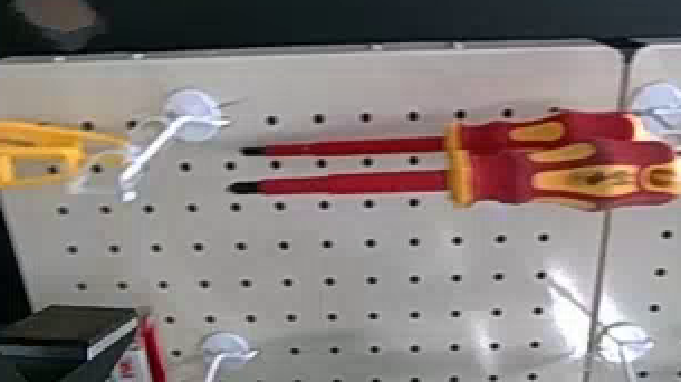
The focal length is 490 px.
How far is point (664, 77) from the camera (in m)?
0.291
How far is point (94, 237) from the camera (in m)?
0.324
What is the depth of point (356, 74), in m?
0.292
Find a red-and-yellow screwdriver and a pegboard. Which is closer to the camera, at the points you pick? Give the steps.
Red-and-yellow screwdriver: at (601, 173), depth ≈ 20.0 cm
Pegboard: at (387, 293), depth ≈ 33.6 cm
Depths: 20.0 < 33.6
Closer to the camera: red-and-yellow screwdriver
